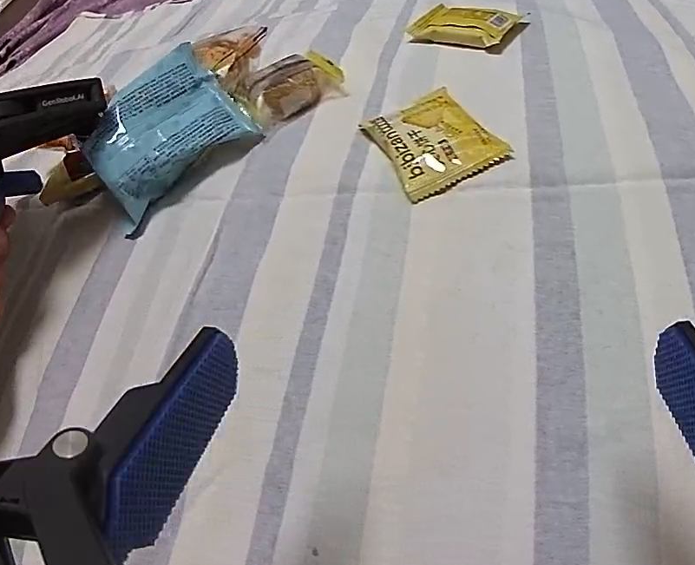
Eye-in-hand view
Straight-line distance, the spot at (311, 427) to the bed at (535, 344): 91 mm.
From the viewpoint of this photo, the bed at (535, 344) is 194 mm away.
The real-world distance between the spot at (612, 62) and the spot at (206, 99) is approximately 252 mm.
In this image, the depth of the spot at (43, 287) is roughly 301 mm.
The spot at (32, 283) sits 307 mm from the camera.
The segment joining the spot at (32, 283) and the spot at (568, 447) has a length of 316 mm.
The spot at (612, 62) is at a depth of 281 mm.
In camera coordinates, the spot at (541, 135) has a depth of 258 mm.
